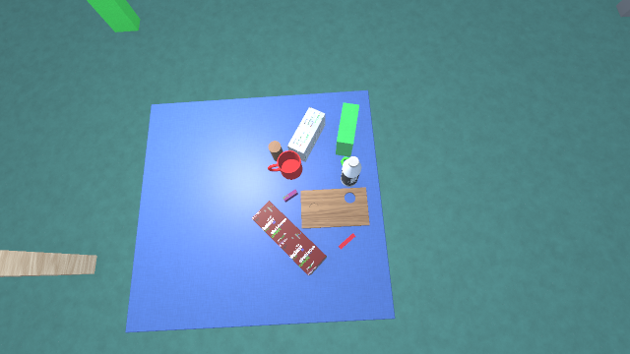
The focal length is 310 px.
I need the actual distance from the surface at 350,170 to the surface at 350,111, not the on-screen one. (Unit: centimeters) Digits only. 21
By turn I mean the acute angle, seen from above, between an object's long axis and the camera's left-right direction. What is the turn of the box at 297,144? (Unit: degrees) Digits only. 63
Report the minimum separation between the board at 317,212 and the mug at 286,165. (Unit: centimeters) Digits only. 5
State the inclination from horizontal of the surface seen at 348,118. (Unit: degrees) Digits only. 0
